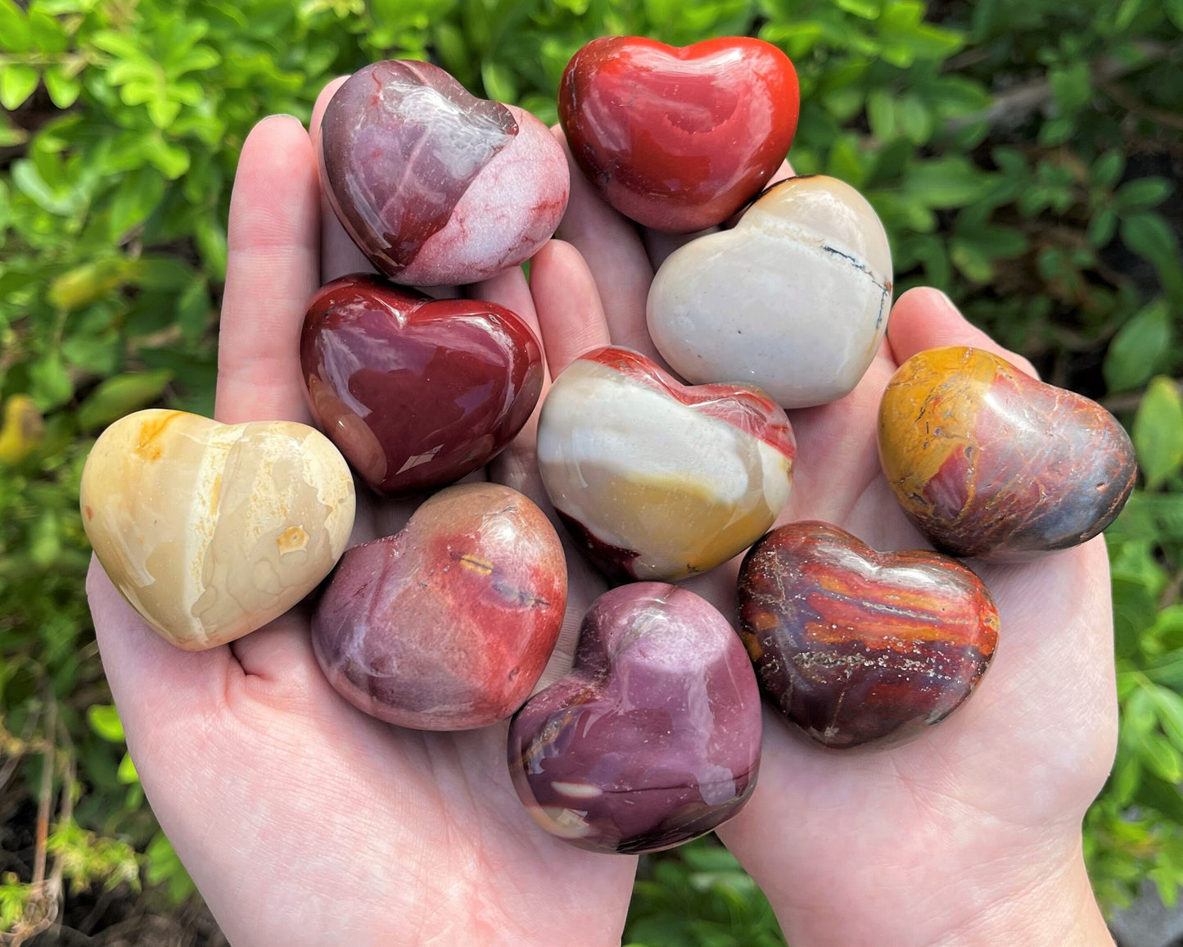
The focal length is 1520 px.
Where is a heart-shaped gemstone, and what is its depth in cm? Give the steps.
Pixel: (215, 518)
Edges: (83, 514), (353, 523)
Size in pixels = sqrt((353 - 83)**2 + (523 - 514)**2) = 270 px
Real size ~ 4.4 cm
Depth = focal length * real size / size in pixels = 1520 * 4.4 / 270 = 24.8 cm
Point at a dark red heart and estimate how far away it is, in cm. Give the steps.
Pixel: (863, 633)
Edges: (739, 595), (983, 669)
Size in pixels = sqrt((983 - 739)**2 + (669 - 595)**2) = 255 px
Real size ~ 4.3 cm
Depth = focal length * real size / size in pixels = 1520 * 4.3 / 255 = 25.6 cm
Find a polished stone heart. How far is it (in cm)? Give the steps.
Pixel: (641, 727)
Edges: (573, 843), (712, 606)
Size in pixels = sqrt((712 - 573)**2 + (843 - 606)**2) = 275 px
Real size ~ 4.5 cm
Depth = focal length * real size / size in pixels = 1520 * 4.5 / 275 = 24.9 cm
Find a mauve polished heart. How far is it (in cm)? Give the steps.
Pixel: (438, 174)
Edges: (324, 115), (552, 233)
Size in pixels = sqrt((552 - 324)**2 + (233 - 115)**2) = 257 px
Real size ~ 4.5 cm
Depth = focal length * real size / size in pixels = 1520 * 4.5 / 257 = 26.6 cm
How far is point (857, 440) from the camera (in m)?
0.30
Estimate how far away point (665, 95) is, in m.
0.27
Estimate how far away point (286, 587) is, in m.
0.25
